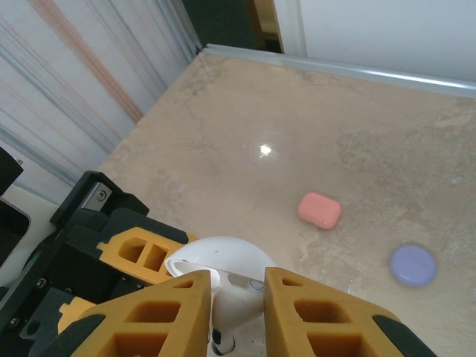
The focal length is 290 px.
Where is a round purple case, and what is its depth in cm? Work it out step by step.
Pixel: (413, 266)
Edge pixels: (412, 244), (412, 286)
Size in pixels = 286 − 244 = 42 px
Real size ≈ 5.1 cm
Depth = focal length × real size / size in pixels = 290 × 5.1 / 42 = 35.2 cm
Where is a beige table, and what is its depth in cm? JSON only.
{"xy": [245, 126], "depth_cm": 58.3}
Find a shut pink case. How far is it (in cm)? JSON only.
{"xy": [320, 210], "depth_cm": 42.4}
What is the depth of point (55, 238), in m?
0.146
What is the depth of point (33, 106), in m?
0.572
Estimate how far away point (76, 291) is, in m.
0.147
